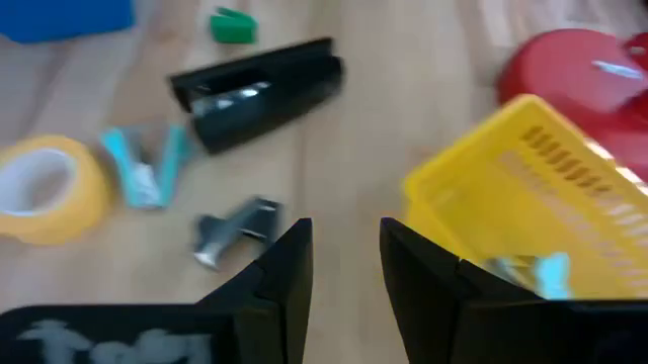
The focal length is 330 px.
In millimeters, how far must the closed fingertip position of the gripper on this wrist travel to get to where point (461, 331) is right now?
53

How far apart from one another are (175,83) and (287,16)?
0.13 metres

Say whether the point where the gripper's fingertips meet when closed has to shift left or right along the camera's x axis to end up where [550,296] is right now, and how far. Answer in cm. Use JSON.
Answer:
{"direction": "right", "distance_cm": 10.4}

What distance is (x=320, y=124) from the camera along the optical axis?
24.6 cm

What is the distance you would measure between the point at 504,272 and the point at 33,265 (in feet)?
0.87

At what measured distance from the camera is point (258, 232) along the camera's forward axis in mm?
191

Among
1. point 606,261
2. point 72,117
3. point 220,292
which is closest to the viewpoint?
point 220,292

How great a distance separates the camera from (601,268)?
206mm

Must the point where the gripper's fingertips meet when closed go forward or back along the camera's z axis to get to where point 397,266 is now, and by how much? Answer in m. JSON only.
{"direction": "back", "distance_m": 0.020}

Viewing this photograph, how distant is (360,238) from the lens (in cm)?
21.0

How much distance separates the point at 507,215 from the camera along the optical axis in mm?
222

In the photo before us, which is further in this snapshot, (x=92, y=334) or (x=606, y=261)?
(x=606, y=261)

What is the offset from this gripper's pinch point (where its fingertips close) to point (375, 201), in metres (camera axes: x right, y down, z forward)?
(0.025, -0.005, 0.112)

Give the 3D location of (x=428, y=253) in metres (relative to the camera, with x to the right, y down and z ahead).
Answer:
(0.026, 0.017, 0.079)

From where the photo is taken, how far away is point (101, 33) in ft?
0.88

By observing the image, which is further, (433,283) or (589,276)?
(589,276)

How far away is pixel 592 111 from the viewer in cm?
24.0

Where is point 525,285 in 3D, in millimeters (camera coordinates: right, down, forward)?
(103, 53, 165)

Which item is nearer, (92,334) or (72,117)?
(92,334)

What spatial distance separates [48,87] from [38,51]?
0.04 meters

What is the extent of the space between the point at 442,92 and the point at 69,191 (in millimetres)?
267

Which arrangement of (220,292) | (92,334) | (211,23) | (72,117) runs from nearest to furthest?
(92,334)
(220,292)
(72,117)
(211,23)

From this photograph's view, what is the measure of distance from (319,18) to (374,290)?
0.778ft

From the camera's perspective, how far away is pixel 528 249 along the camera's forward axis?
21.3cm

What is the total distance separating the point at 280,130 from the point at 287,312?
0.626 ft

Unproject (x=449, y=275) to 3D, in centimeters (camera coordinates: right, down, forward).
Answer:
(2.6, 2.0, 6.8)

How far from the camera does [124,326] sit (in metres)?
0.04
